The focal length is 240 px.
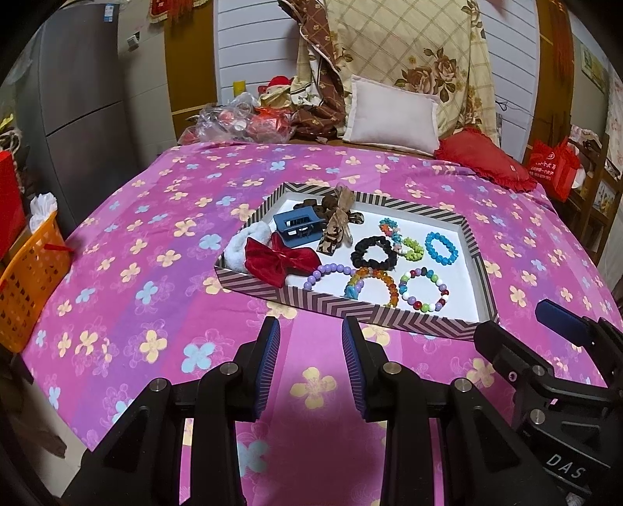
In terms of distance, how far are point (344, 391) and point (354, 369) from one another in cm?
12.7

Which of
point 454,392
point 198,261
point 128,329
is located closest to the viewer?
point 454,392

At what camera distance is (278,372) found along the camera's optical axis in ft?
0.68

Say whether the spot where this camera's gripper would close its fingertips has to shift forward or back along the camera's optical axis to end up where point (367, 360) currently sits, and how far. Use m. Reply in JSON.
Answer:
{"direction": "back", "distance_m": 0.045}

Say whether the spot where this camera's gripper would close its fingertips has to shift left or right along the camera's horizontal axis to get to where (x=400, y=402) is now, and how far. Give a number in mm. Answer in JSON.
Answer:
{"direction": "right", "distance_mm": 27}

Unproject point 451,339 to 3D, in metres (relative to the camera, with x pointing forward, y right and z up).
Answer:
(0.226, 0.157, -0.087)

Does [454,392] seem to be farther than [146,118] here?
No

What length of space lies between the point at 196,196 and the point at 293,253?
0.31m

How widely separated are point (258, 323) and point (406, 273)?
0.628ft

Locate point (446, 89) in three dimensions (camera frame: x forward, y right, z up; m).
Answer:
(0.756, 0.614, 0.788)

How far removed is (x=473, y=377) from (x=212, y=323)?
291mm

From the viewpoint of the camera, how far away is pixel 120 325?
22.9cm

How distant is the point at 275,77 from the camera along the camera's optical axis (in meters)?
0.90

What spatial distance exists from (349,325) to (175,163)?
72.5 cm

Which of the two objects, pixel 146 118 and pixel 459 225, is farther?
pixel 146 118

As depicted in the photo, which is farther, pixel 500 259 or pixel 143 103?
pixel 143 103

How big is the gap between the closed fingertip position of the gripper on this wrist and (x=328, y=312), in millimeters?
121

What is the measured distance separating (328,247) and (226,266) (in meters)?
0.14

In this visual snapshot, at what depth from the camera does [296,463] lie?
5.67 inches

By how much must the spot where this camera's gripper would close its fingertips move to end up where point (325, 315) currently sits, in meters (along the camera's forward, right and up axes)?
(0.126, 0.015, -0.024)

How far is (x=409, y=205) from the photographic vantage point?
0.37 metres

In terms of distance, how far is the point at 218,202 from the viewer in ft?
1.44

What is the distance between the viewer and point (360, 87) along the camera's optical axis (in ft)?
2.77

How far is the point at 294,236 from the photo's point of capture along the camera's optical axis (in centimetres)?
33.6

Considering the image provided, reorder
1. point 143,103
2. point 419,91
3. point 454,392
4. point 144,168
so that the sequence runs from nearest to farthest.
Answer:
point 454,392, point 419,91, point 143,103, point 144,168

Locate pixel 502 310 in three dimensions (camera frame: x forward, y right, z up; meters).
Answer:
(0.249, 0.263, -0.067)

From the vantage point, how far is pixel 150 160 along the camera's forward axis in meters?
1.30
